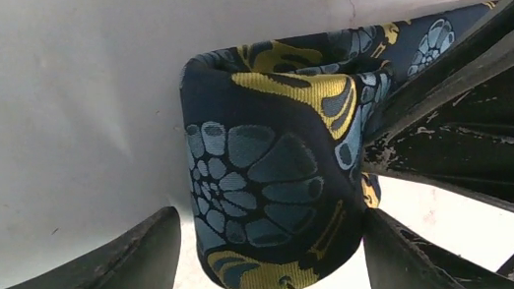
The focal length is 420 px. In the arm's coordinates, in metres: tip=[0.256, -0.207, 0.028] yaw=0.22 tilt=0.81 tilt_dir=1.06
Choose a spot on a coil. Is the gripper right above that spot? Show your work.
Coil: at (276, 188)
Where the gripper would land: (265, 215)
Gap right in the image ≈ -0.017 m (as if seen from straight overhead; perspective puts the point's pixel right of the landing spot)
Gap up in the image ≈ 0.023 m
Image right, in the arm's axes = (cos(yaw), sin(yaw)) = (cos(0.22), sin(0.22)) = (0.976, 0.218)
Image up, in the arm's axes = (-sin(yaw), cos(yaw)) = (-0.218, 0.976)
Move = gap right * image right + gap up * image up = -0.017 * (0.976, 0.218) + 0.023 * (-0.218, 0.976) = (-0.022, 0.019) m
Goal = tip + move = (0.256, -0.207) + (-0.022, 0.019) = (0.234, -0.188) m
Distance to move = sqrt((-0.022)^2 + 0.019^2) = 0.029 m
Lined up (within 0.02 m)? 0.029 >= 0.02, so no
